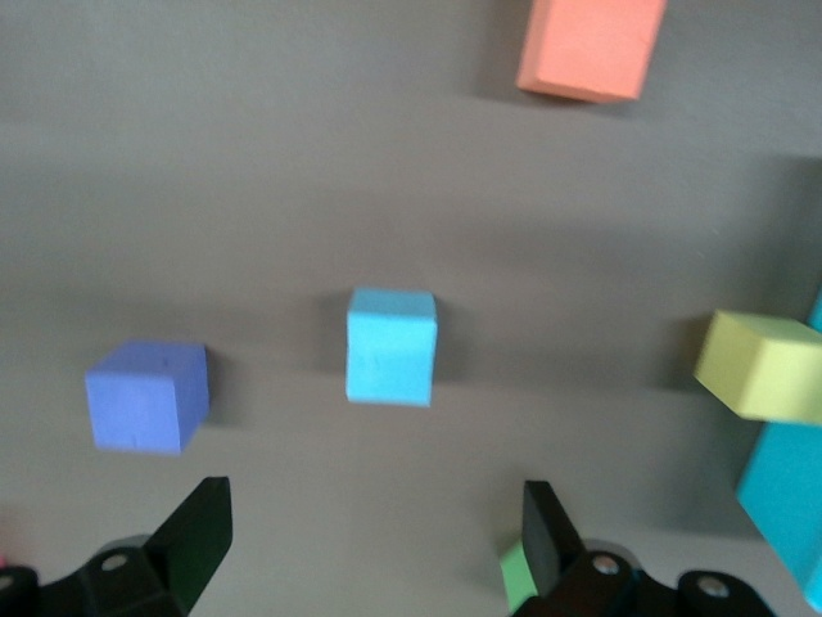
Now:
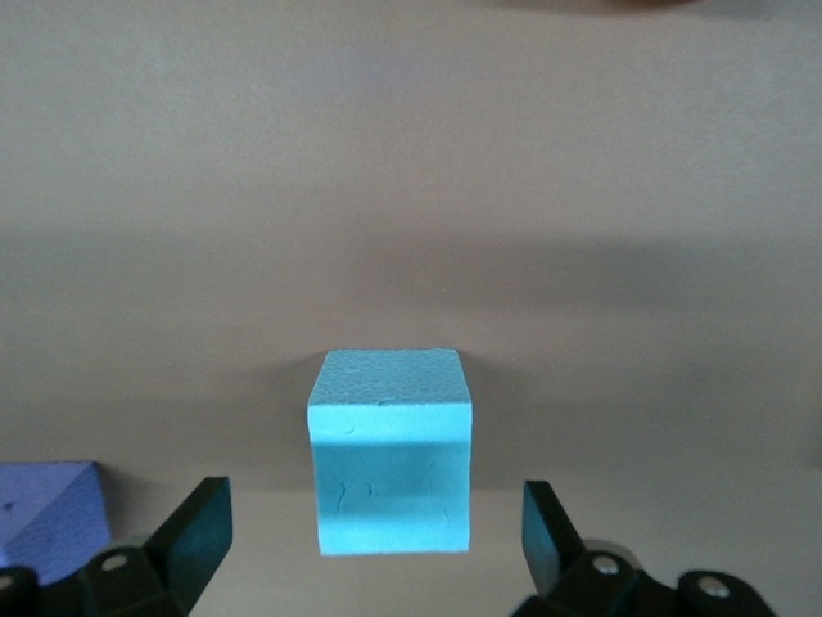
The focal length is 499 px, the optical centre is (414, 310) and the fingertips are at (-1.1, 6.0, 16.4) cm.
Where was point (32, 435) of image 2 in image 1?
[169, 325]
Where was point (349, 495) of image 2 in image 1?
[365, 364]
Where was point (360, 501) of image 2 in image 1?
[370, 369]
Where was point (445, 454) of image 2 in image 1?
[419, 348]
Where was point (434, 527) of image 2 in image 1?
[410, 389]
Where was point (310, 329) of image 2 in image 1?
[346, 273]
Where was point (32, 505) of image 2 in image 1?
[178, 364]
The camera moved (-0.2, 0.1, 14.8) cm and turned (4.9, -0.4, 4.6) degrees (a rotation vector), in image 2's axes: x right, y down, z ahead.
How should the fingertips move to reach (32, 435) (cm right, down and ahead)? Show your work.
Match in image 1: (169, 325)
Lens distortion: small
Without the rotation = (169, 325) rotated by (-4.9, 0.4, -4.6) degrees = (175, 387)
Shift in x = 175 - 32 = 143 px
Pixels from centre = 175 - 414 = -239 px
Depth = (focal length * move right - pixels from centre * move ahead) / shift = (499 * (-0.2) - (-239) * 14.8) / 143 = (-99.8 - (-3537.2)) / 143 = 3437.4 / 143 = 24.0 cm
Right of the camera ≈ -18.6 cm
Down from the camera ≈ 6.1 cm
Offset = (right, down, depth) - fingertips = (-18.6, 6.1, 24.0) - (-1.1, 6.0, 16.4) = (-17.5, 0.1, 7.6) cm
Between the fingers? no
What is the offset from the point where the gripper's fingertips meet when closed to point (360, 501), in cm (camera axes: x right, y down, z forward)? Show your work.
Match in image 1: (370, 369)
Lens distortion: small
Without the rotation = (370, 369) rotated by (-4.9, 0.4, -4.6) degrees = (380, 416)
Shift in y = 416 - 501 = -85 px
Pixels from centre = 416 - 310 = 106 px
Depth = (focal length * move down - pixels from centre * move ahead) / shift = (499 * 0.1 - 106 * 14.8) / (-85) = (49.9 - 1568.8) / (-85) = -1518.9 / (-85) = 17.9 cm
Right of the camera = (x - centre x) * depth / focal length = (360 - 414) * 17.9 / 499 = -1.9 cm
Down from the camera = (y - centre y) * depth / focal length = (501 - 310) * 17.9 / 499 = 6.9 cm
Offset = (right, down, depth) - fingertips = (-1.9, 6.9, 17.9) - (-1.1, 6.0, 16.4) = (-0.8, 0.9, 1.5) cm
Between the fingers? maybe
